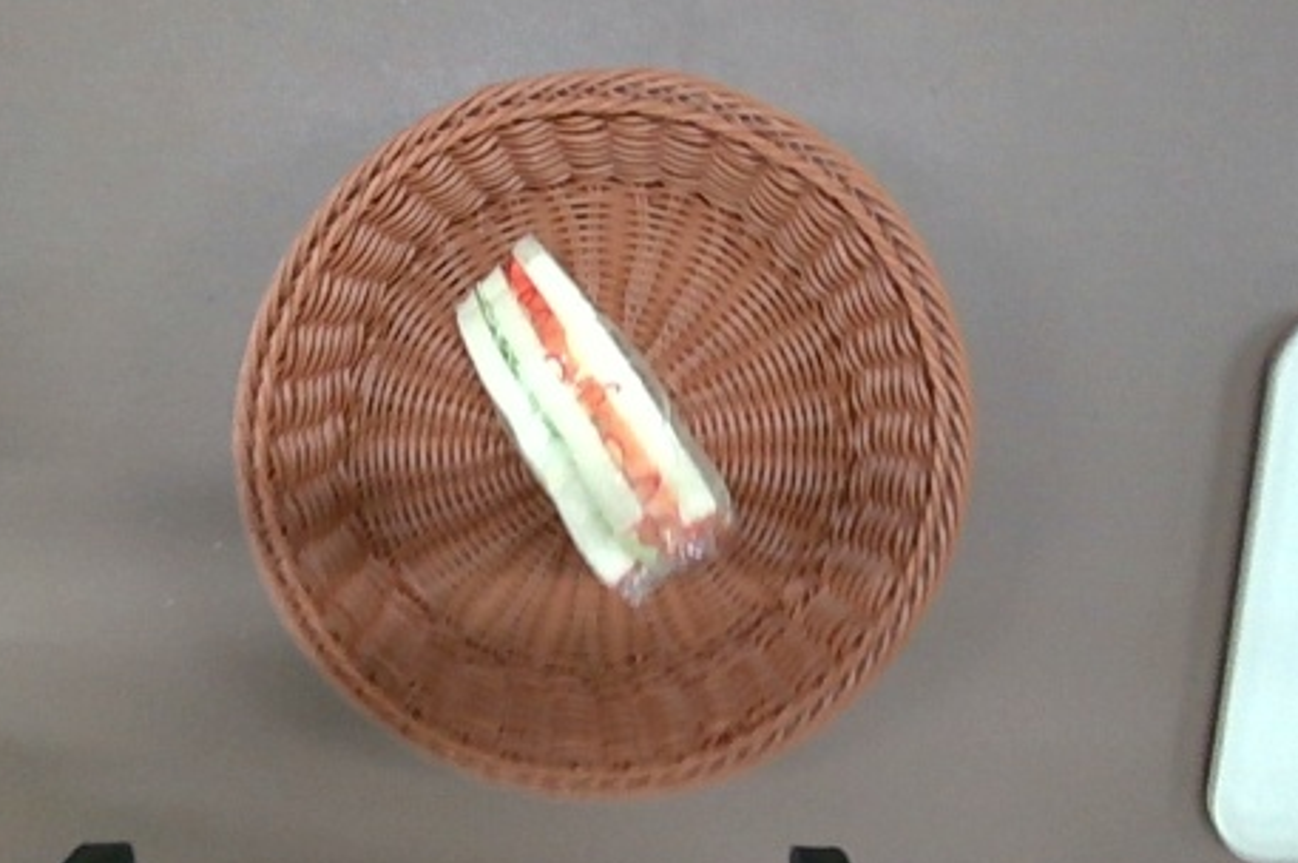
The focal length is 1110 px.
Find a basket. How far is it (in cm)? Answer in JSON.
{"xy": [737, 245], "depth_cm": 46.0}
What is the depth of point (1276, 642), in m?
0.511
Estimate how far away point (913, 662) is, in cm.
51.3
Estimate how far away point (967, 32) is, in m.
0.455
